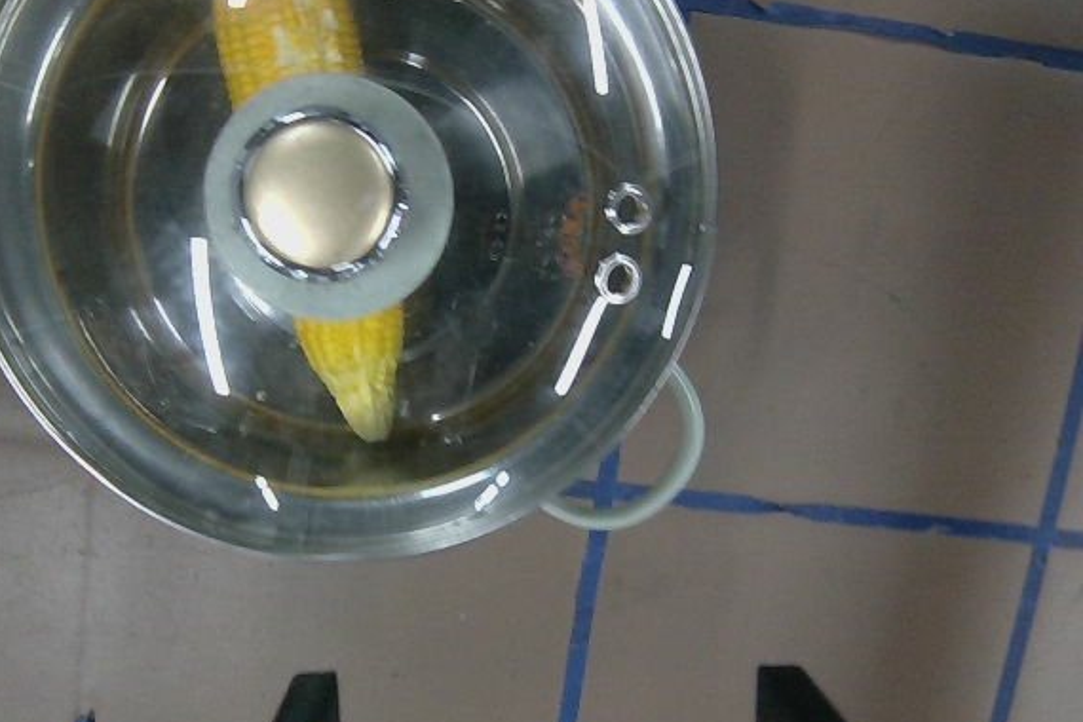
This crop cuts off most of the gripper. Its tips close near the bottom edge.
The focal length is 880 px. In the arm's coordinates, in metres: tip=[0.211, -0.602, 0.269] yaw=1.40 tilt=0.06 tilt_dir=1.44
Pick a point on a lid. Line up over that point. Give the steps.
Lid: pixel (333, 213)
Spot straight below the gripper: (488, 506)
Gap right in the picture ≈ -0.042 m
Gap up in the picture ≈ 0.095 m
Picture right, in the arm's axes = (cos(yaw), sin(yaw)) = (cos(1.40), sin(1.40)) = (0.170, 0.985)
Picture up, in the arm's axes = (-sin(yaw), cos(yaw)) = (-0.985, 0.170)
Move = gap right * picture right + gap up * picture up = -0.042 * (0.170, 0.985) + 0.095 * (-0.985, 0.170) = (-0.101, -0.025) m
Goal = tip + move = (0.211, -0.602) + (-0.101, -0.025) = (0.110, -0.627) m
Length of the move = sqrt((-0.101)^2 + (-0.025)^2) = 0.104 m
Lined up before the move (within 0.02 m)? 0.104 >= 0.02, so no
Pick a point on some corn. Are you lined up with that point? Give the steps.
Corn: pixel (291, 29)
Spot straight below the gripper: (488, 506)
Gap right in the picture ≈ -0.063 m
Gap up in the picture ≈ 0.166 m
Picture right, in the arm's axes = (cos(yaw), sin(yaw)) = (cos(1.40), sin(1.40)) = (0.170, 0.985)
Picture up, in the arm's axes = (-sin(yaw), cos(yaw)) = (-0.985, 0.170)
Move = gap right * picture right + gap up * picture up = -0.063 * (0.170, 0.985) + 0.166 * (-0.985, 0.170) = (-0.174, -0.034) m
Goal = tip + move = (0.211, -0.602) + (-0.174, -0.034) = (0.037, -0.636) m
Length of the move = sqrt((-0.174)^2 + (-0.034)^2) = 0.177 m
Lined up (within 0.02 m)? 0.177 >= 0.02, so no
